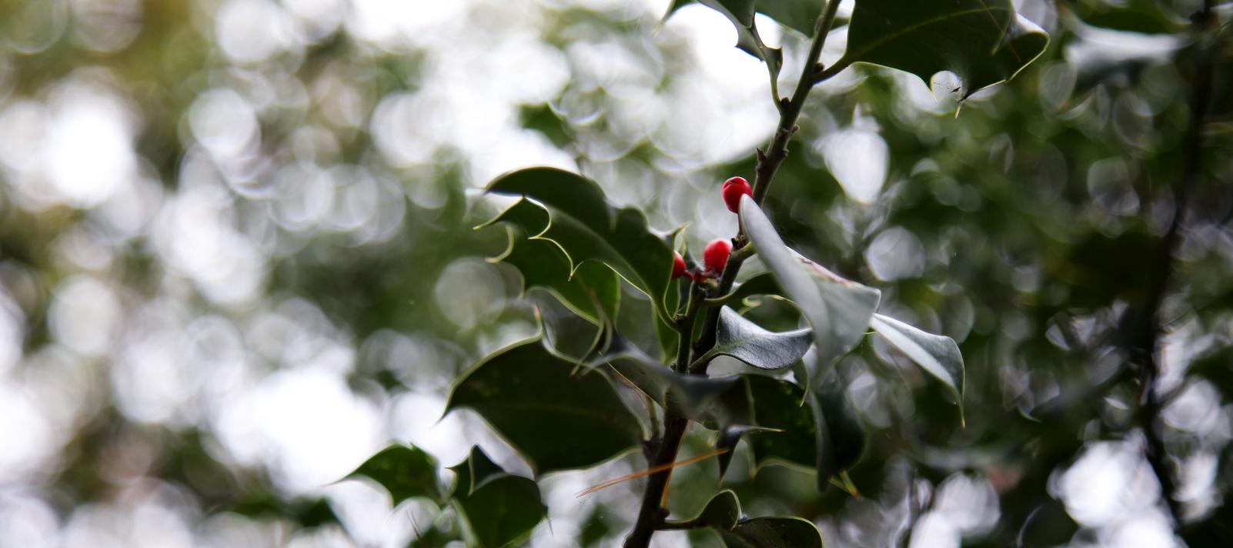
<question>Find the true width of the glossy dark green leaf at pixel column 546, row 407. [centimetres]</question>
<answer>3.0 cm</answer>
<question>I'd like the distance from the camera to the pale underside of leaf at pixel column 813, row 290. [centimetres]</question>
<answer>28.0 cm</answer>
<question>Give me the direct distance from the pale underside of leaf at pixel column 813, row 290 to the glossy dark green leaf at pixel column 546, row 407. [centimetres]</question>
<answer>9.8 cm</answer>
